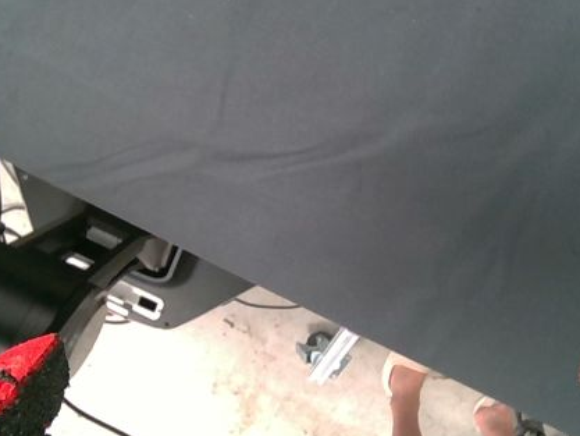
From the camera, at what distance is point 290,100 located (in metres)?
0.250

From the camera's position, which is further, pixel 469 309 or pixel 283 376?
pixel 283 376

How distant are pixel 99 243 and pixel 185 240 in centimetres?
56.0

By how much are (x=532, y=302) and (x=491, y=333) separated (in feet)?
0.091

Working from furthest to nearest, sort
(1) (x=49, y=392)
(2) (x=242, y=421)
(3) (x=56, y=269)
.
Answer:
(2) (x=242, y=421) → (3) (x=56, y=269) → (1) (x=49, y=392)

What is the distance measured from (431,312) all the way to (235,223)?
0.377 feet

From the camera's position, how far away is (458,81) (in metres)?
0.231

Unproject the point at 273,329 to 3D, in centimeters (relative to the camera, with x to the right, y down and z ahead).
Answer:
(-4.2, 27.7, 133.3)

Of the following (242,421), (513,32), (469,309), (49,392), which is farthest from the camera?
(242,421)

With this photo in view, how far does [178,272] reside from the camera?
94.5cm

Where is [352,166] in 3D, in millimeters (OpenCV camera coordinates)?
(30, -25, 258)

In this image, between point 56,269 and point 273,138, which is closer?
point 273,138

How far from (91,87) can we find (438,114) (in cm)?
16.9

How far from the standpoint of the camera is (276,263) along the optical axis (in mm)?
292

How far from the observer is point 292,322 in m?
1.318

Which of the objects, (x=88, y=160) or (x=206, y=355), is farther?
(x=206, y=355)

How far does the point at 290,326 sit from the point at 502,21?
116.2 centimetres

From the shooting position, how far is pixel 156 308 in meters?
0.985

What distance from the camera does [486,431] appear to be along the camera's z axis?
1.118 m

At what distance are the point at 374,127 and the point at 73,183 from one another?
16.7 centimetres

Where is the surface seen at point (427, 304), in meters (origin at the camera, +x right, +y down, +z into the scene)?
(0.073, 0.046, 0.285)

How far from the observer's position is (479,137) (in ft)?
0.785

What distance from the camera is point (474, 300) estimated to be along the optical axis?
27.8 centimetres
